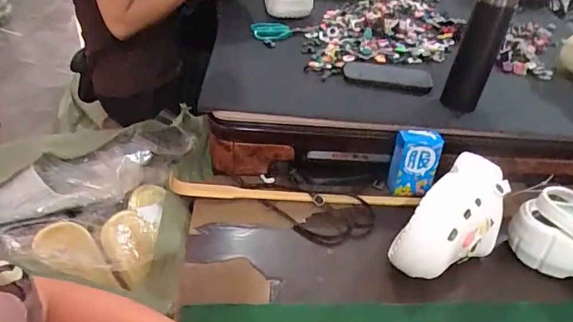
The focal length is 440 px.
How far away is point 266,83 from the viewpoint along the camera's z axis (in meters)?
0.814

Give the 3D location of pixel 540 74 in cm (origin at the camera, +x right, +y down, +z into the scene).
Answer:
(53.9, -17.9, 93.8)

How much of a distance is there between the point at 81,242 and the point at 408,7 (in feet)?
3.350

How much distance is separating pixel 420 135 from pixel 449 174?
0.098 metres

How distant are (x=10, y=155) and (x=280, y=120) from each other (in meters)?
0.430

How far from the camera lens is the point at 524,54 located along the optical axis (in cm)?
98.5

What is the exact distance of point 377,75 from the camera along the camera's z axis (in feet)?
2.804

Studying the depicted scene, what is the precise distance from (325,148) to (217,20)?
474 mm

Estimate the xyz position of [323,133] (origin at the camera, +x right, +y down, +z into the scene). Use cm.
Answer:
(6.2, -4.4, 73.3)

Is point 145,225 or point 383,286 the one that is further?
point 145,225

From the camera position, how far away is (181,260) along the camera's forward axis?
596 millimetres

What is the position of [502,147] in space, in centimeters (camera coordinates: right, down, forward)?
(37.5, -2.1, 75.6)

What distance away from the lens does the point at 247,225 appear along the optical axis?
658 millimetres

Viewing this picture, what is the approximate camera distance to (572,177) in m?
0.814

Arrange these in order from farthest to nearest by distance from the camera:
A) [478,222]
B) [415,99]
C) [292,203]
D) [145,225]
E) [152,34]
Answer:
[152,34]
[415,99]
[292,203]
[145,225]
[478,222]

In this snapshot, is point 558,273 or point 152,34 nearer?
point 558,273

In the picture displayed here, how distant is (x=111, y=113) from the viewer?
1.128m

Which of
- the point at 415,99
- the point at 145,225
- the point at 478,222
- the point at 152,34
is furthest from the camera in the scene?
the point at 152,34

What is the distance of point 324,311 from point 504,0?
527mm

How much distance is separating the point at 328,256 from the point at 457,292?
18.3cm

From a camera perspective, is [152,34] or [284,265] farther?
[152,34]

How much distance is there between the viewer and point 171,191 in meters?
0.677

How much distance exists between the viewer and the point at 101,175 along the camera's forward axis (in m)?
0.707
